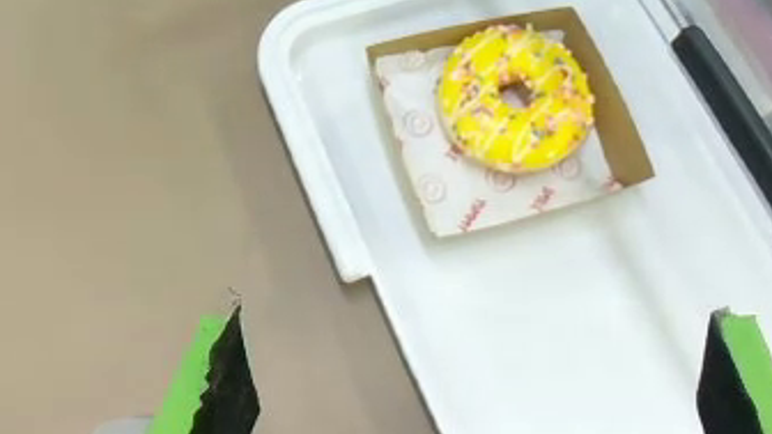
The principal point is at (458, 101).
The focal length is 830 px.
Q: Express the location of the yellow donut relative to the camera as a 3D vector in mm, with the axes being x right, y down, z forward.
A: (31, 19, 481)
